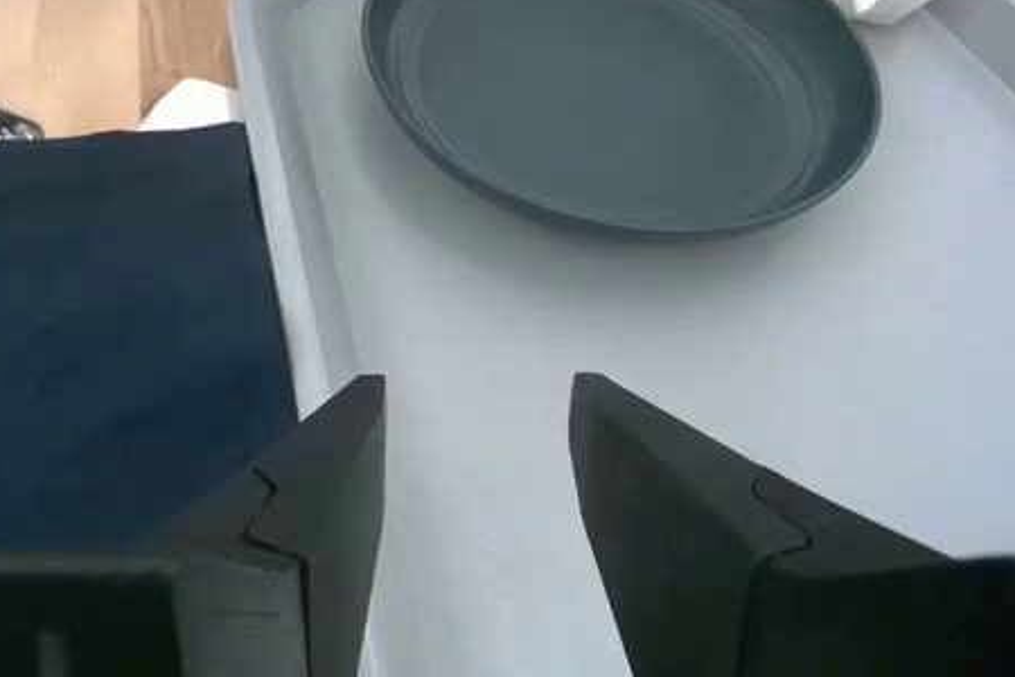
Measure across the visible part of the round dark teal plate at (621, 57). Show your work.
True span ≈ 19.6 cm
Opposite edges: (364, 22), (878, 110)
Span in pixels = √((878 − 364)² + (110 − 22)²) = 521 px
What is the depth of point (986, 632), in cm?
3.9
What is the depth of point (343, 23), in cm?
33.2
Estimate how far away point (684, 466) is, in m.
0.076
